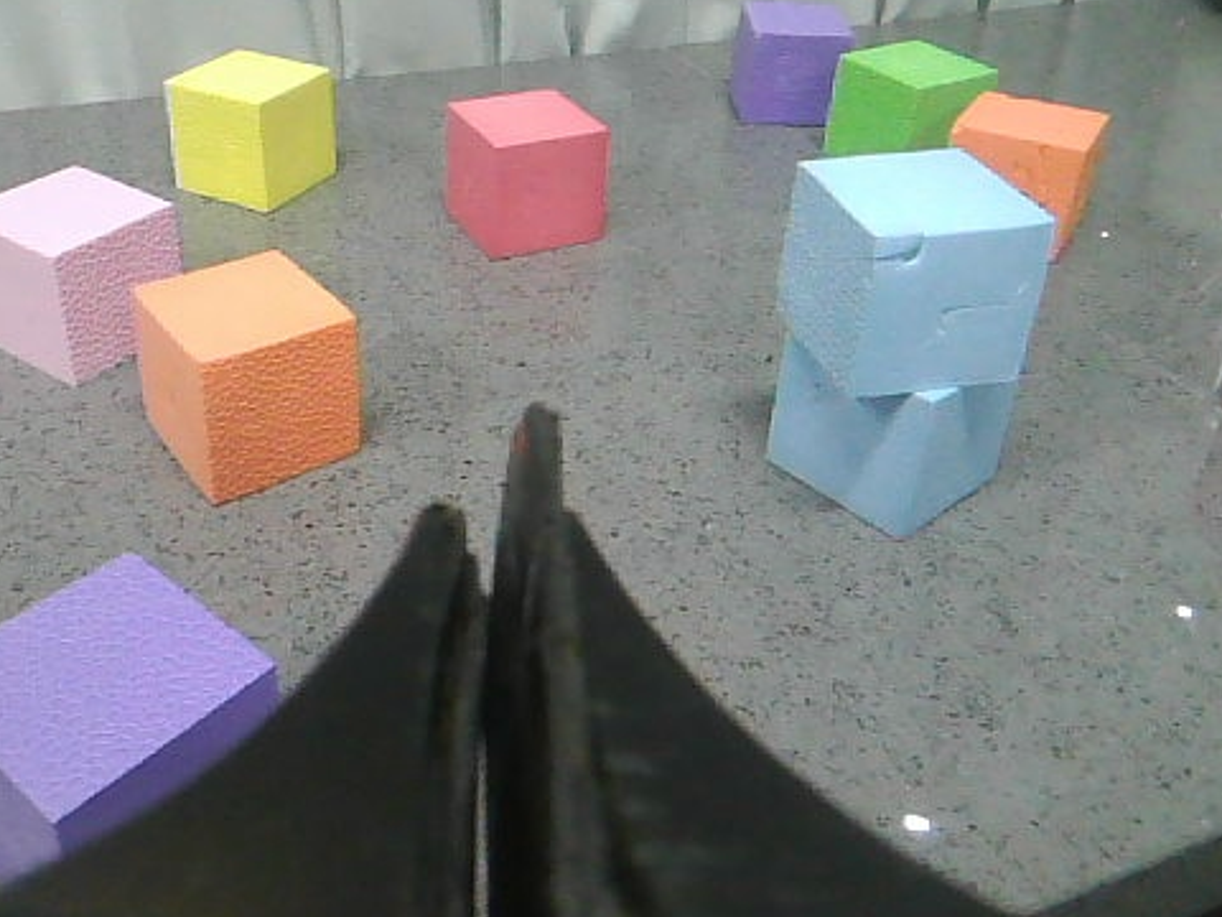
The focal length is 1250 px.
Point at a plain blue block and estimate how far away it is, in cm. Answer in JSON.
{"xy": [897, 459], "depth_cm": 42.6}
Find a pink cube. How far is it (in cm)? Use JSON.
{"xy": [528, 156], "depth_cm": 58.6}
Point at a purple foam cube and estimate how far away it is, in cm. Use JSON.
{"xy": [98, 701], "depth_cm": 29.0}
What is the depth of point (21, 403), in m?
0.492
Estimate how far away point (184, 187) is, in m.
0.664
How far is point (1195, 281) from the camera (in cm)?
61.1
